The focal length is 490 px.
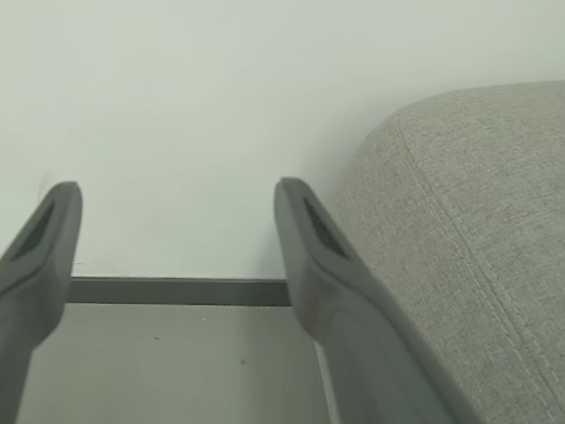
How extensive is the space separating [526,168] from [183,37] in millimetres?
253

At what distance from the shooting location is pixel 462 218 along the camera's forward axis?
10.92 inches

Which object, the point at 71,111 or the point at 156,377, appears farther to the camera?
the point at 156,377

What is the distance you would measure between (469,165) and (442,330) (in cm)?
9.9

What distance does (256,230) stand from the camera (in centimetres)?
53.8

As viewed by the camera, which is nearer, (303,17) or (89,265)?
(303,17)

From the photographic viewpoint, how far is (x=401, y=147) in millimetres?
341

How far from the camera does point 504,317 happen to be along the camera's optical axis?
0.767 feet

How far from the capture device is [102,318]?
0.583m

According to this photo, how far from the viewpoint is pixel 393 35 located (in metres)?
0.408

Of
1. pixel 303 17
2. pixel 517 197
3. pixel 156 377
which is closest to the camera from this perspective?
pixel 517 197

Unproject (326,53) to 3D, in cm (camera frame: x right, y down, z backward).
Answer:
(3.6, -13.1, -41.1)

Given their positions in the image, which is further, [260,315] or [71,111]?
[260,315]

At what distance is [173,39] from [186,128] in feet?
0.287

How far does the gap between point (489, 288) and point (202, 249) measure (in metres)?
0.354

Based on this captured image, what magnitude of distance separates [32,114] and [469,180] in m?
0.356

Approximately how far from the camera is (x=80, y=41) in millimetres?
373

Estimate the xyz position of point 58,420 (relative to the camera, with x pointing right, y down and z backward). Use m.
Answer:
(-0.230, 0.222, -0.480)

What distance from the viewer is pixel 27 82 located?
388mm

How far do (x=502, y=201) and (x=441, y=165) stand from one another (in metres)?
0.045

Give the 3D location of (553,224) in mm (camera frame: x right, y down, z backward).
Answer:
(120, 5, -256)

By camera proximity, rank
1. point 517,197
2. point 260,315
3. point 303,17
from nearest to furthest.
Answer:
point 517,197, point 303,17, point 260,315

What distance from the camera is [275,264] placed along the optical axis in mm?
576
